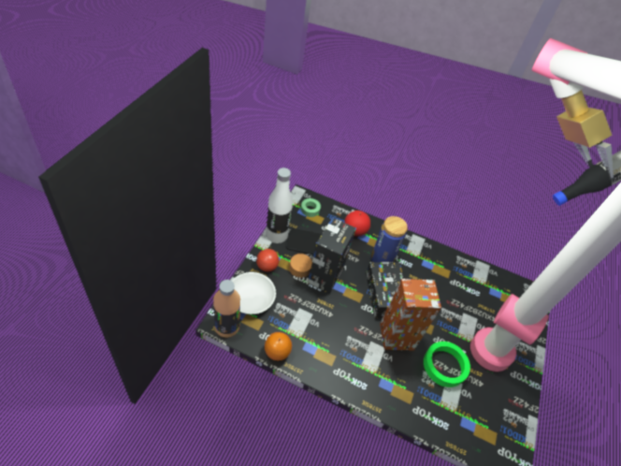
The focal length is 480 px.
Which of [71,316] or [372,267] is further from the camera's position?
[71,316]

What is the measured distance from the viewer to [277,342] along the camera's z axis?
3.412ft

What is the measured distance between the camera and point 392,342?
43.28 inches

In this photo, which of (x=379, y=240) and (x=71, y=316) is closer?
(x=379, y=240)

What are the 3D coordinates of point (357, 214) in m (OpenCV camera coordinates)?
(0.127, -0.049, 1.293)

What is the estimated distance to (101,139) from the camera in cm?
98.0

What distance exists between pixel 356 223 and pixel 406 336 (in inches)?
13.34

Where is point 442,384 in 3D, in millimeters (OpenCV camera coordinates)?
(292, 333, 1081)

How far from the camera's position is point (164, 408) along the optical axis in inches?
69.49

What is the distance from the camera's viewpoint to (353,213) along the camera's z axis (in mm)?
1299

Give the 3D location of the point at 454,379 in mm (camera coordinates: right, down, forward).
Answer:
(317, 321, 1075)

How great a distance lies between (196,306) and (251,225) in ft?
1.81

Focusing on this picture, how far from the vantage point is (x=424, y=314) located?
1005 mm

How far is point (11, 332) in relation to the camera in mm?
1865

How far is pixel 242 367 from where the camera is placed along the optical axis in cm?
190.2

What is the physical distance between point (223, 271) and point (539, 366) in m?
1.38

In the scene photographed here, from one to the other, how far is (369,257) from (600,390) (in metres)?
1.42

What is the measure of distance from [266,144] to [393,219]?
1.70 meters

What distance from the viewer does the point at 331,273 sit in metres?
1.14

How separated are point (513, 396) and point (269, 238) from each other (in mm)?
684
